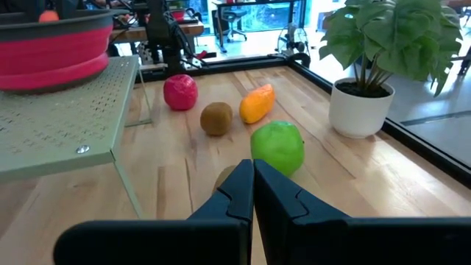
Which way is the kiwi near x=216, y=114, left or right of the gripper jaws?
Left

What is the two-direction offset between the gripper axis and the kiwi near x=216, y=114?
Left by 4.1 cm, down by 6.5 cm

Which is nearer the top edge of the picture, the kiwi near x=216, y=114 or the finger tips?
The kiwi near x=216, y=114

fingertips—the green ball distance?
20.6 cm

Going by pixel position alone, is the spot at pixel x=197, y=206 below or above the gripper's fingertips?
Below

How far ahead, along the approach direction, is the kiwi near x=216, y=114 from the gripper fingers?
31.0 cm

